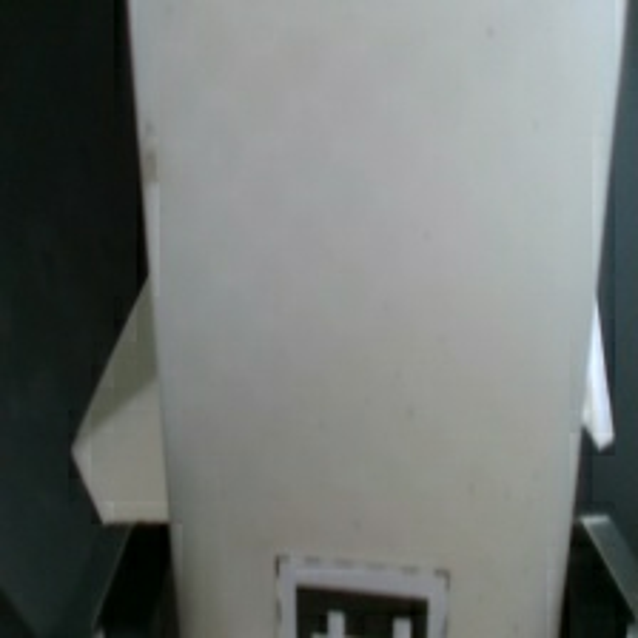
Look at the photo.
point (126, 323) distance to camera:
24 centimetres
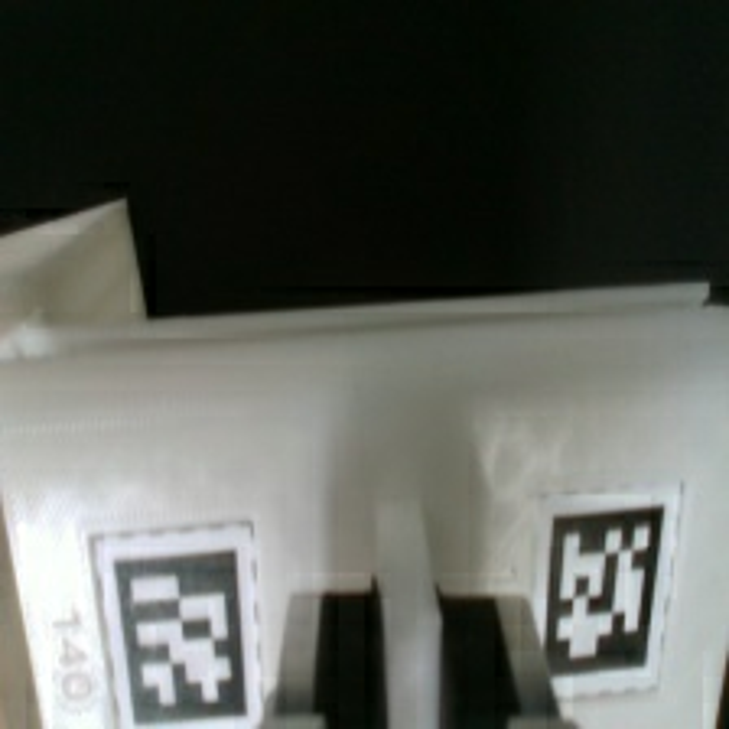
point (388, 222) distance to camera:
15 centimetres
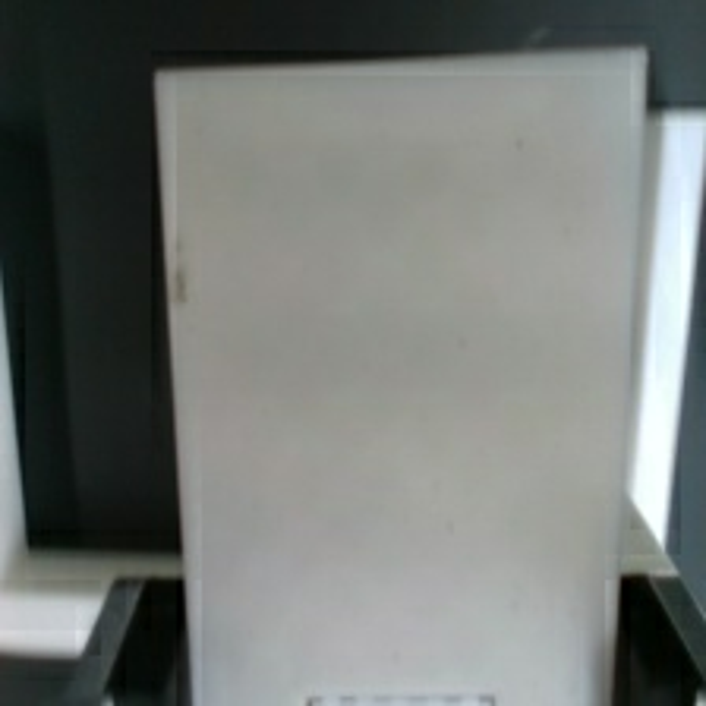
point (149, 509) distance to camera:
30 centimetres
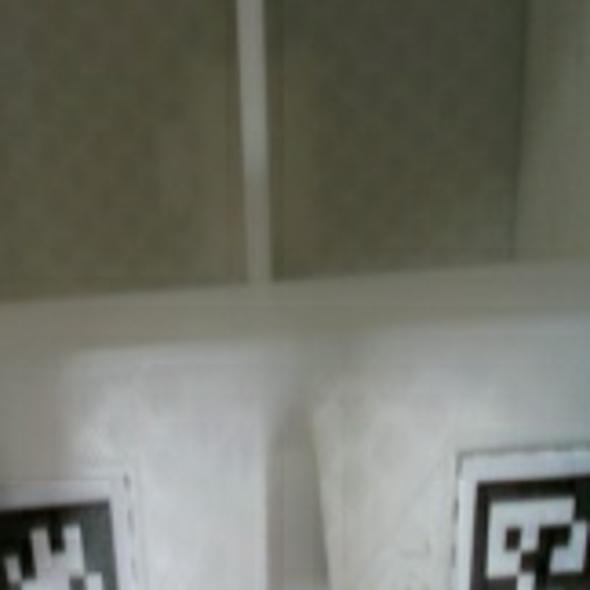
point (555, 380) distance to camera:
8 centimetres
